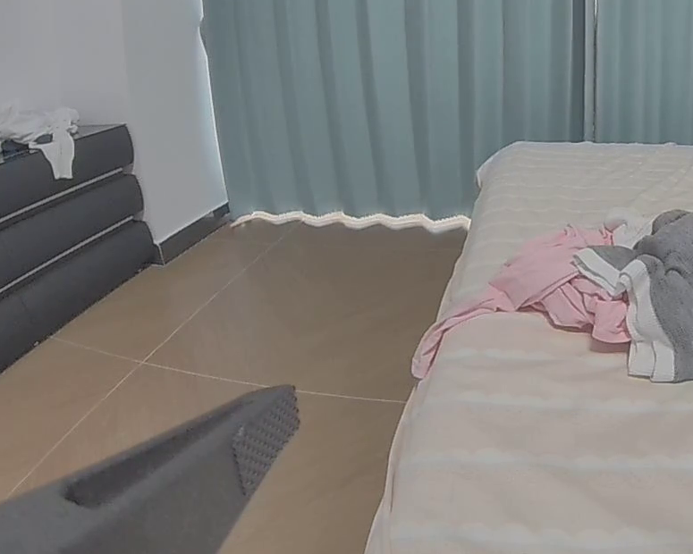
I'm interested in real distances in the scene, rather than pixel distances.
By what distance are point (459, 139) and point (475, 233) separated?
1.030 meters

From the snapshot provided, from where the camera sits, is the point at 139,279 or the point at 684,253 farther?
the point at 139,279

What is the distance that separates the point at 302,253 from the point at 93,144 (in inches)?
33.55

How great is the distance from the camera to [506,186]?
3.369 ft

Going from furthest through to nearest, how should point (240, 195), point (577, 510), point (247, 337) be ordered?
point (240, 195), point (247, 337), point (577, 510)

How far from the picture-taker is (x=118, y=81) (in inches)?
63.41

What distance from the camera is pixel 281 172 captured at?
2.111 m

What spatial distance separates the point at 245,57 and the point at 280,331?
1.186m

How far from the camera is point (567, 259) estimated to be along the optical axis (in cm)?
53.7

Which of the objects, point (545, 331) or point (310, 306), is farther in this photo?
point (310, 306)

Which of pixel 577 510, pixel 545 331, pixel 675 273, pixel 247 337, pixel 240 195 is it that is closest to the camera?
pixel 577 510

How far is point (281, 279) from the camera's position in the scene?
5.633 feet

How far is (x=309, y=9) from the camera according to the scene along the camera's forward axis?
1702 millimetres

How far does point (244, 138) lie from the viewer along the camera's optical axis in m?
2.063

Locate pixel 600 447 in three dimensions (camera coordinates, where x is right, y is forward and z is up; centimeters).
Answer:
(20.9, 36.6, -16.1)

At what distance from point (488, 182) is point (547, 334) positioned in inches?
26.94

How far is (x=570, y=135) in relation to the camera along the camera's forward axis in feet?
5.066

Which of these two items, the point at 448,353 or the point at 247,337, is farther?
the point at 247,337

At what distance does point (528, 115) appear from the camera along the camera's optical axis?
158.1cm

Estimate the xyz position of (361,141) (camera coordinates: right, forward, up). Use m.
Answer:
(0.048, 1.916, 0.559)

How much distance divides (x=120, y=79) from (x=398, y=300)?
4.137 ft

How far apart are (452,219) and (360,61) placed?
0.760 m

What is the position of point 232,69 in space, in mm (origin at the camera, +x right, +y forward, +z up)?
(-533, 1922, 854)
